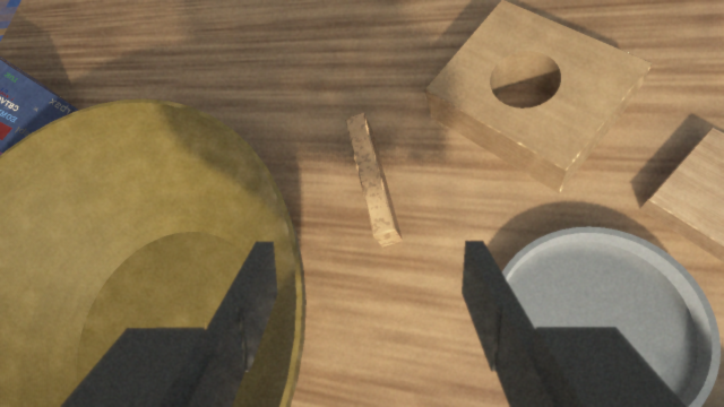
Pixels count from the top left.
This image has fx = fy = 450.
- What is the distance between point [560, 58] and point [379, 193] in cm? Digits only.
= 10.0
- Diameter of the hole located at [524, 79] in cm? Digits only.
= 3.0
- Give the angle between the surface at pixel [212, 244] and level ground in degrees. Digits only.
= 0
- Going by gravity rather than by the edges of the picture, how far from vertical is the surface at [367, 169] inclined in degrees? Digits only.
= 90
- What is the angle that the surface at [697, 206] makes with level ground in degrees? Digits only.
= 0
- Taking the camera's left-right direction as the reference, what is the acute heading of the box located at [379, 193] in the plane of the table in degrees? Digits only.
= 77
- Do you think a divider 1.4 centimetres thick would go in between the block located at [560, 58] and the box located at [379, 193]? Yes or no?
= yes
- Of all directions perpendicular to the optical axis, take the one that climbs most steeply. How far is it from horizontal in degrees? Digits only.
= 26
